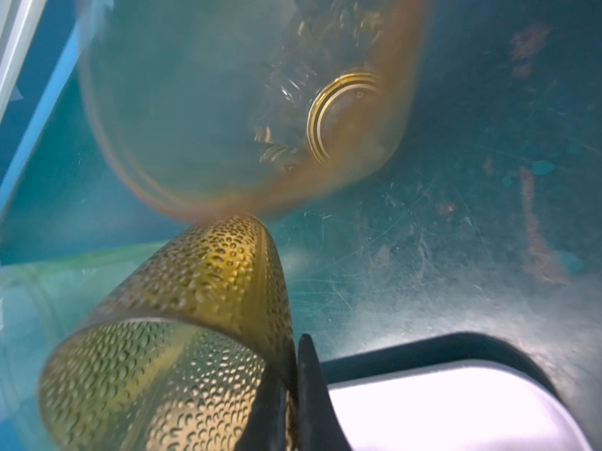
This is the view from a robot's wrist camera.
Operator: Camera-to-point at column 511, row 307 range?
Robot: 15.2 cm
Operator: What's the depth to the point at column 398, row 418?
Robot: 18.5 cm
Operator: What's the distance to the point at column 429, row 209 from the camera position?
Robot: 16.0 cm
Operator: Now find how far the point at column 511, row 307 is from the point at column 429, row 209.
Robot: 6.4 cm
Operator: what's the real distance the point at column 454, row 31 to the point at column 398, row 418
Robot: 22.7 cm
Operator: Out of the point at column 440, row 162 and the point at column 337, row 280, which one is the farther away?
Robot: the point at column 337, row 280
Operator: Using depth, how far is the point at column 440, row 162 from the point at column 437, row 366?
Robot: 11.5 cm
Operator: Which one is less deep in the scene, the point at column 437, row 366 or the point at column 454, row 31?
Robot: the point at column 454, row 31
